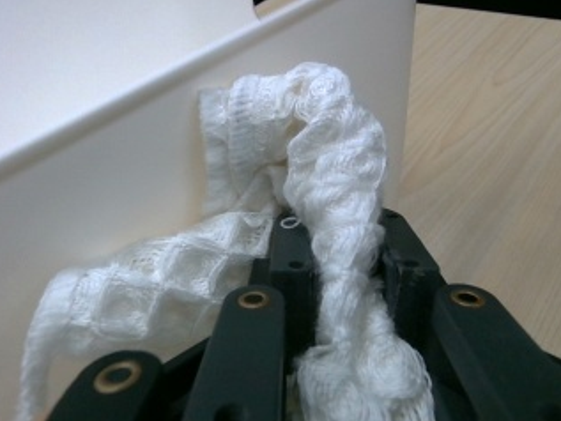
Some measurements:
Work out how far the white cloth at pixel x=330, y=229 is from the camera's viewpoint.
3.4 inches
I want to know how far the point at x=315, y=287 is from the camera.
3.2 inches
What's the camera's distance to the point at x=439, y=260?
8.0 inches
